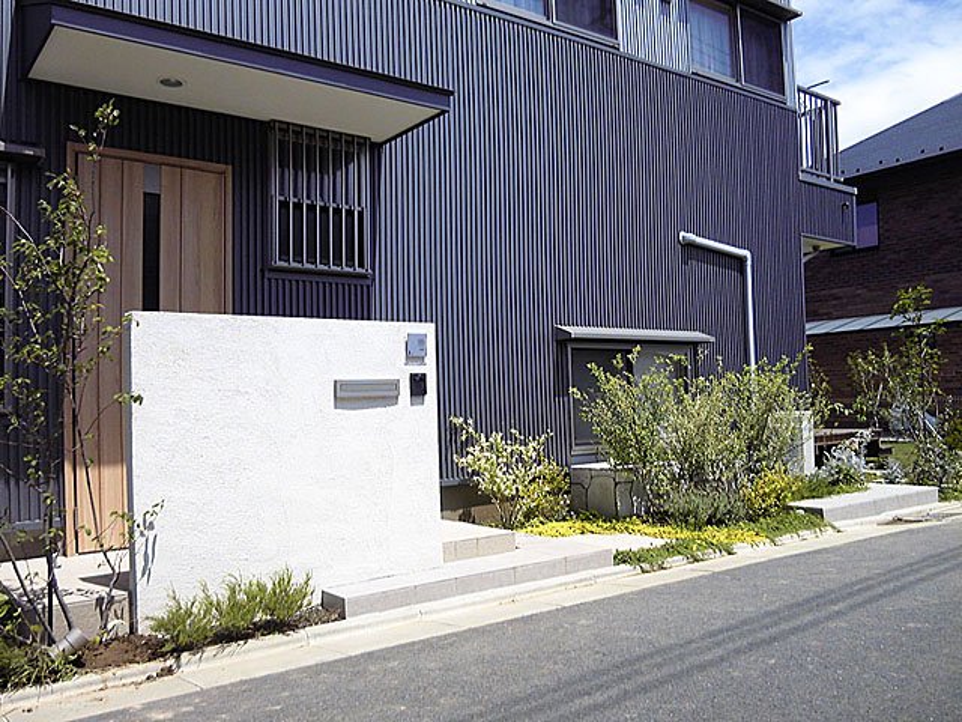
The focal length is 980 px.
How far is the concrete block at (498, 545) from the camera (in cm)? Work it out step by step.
Opposite edges: (481, 546), (516, 540)
Real size ≈ 29.5 cm
Size in pixels = √((516 − 481)² + (546 − 540)²) = 36 px
Depth = focal length × real size ÷ size in pixels = 980 × 29.5 ÷ 36 = 803.1 cm
